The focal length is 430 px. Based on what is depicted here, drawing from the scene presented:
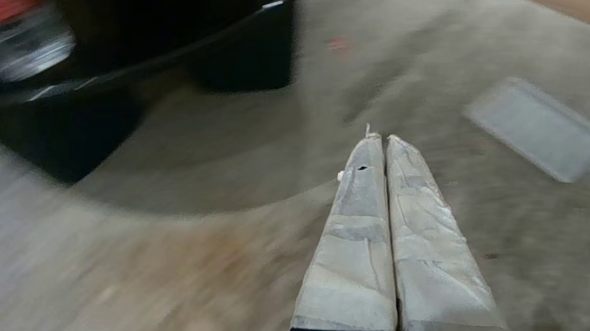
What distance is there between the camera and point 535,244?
731mm

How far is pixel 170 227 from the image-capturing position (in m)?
0.844

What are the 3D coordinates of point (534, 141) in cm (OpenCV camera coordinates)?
(51.3, -5.2, 86.1)

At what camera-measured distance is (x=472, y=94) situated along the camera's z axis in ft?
3.162

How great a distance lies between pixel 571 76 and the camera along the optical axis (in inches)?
38.10

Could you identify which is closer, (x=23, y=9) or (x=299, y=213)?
(x=23, y=9)

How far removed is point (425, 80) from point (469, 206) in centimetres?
35.7

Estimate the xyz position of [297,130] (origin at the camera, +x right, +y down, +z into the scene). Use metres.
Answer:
(0.007, -0.077, 0.954)

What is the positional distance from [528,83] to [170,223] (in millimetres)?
860

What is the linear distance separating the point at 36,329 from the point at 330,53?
2.760ft

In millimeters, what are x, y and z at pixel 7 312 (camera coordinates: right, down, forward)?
(-491, 254, 785)

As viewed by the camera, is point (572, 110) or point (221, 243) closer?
point (221, 243)

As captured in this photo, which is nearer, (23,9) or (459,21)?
(23,9)

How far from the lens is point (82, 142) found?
88.7cm

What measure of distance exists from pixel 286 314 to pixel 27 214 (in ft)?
1.858

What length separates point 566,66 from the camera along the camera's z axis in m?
0.991

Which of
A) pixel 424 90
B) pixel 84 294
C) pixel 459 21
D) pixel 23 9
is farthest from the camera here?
pixel 459 21

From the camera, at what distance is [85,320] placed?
755mm

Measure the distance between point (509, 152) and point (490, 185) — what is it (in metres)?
0.102

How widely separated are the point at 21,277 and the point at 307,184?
545mm

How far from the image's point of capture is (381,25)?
3.754 ft

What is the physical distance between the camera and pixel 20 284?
0.812 meters

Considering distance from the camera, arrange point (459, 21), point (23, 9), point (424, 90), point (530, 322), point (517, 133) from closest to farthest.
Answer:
point (23, 9) < point (530, 322) < point (517, 133) < point (424, 90) < point (459, 21)
